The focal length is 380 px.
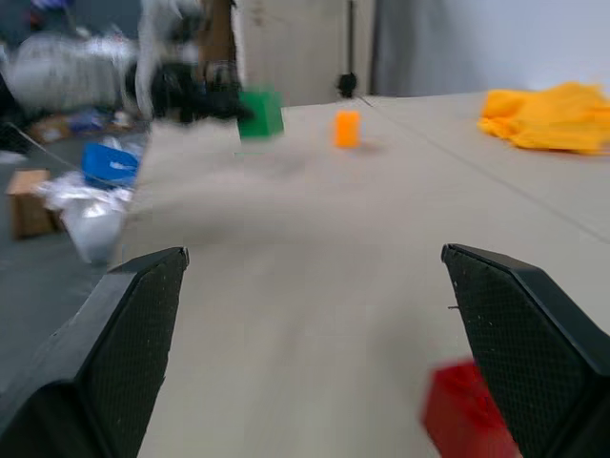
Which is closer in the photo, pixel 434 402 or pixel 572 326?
pixel 572 326

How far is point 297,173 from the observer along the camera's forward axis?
455 mm

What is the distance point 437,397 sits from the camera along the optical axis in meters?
0.164

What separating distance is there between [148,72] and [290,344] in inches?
10.90

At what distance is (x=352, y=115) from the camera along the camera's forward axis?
537 millimetres

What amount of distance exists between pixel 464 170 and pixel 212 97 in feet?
0.999

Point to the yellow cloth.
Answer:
(548, 114)

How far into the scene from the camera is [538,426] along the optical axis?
2.56 inches

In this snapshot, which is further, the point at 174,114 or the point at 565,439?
the point at 174,114

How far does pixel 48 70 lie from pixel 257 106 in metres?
0.198

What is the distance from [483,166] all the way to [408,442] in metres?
0.387

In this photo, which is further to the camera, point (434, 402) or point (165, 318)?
point (434, 402)

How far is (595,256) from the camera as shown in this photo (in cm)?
28.9

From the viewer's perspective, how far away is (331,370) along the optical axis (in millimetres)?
206

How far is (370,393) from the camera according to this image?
0.627 ft

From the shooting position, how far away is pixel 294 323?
0.783 feet

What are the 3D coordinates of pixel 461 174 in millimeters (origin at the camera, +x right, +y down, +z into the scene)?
(193, -64, 445)

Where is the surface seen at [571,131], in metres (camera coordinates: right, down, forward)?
(0.377, -0.134, 0.514)
